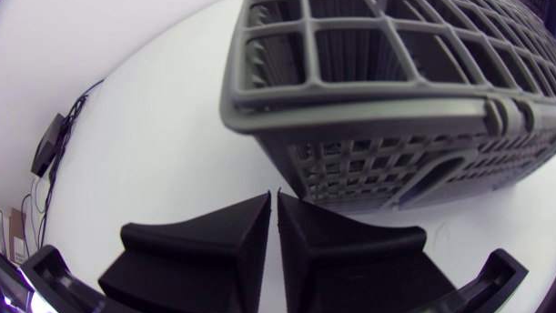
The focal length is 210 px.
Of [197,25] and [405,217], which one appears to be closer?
[405,217]

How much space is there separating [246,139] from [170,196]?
90mm

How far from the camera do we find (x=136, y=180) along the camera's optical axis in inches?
7.55

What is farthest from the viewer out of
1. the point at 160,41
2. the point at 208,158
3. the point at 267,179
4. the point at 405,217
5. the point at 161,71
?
the point at 160,41

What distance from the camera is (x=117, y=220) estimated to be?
17.6cm

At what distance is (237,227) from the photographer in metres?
0.056

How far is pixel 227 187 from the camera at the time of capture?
162mm

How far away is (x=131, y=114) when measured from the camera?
25.2 cm

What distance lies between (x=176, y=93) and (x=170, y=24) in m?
0.307

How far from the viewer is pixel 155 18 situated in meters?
0.346

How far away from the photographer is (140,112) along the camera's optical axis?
246mm

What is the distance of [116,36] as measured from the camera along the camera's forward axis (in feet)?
1.065

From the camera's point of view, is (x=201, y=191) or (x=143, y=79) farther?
(x=143, y=79)

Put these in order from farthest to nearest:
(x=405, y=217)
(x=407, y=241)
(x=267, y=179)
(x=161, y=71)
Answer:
(x=161, y=71) → (x=267, y=179) → (x=405, y=217) → (x=407, y=241)

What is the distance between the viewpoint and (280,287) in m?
0.120

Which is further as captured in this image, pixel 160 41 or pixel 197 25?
pixel 160 41

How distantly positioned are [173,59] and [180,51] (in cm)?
2.1

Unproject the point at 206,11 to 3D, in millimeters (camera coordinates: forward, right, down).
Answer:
(364, -164, -328)

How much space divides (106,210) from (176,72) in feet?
0.726

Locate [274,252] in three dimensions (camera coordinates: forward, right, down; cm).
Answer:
(13.2, -0.2, 6.7)

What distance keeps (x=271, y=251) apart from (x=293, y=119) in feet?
0.387

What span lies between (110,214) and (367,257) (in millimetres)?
269

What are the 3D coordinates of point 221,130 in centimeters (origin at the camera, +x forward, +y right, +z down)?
(18.9, -5.4, -2.4)
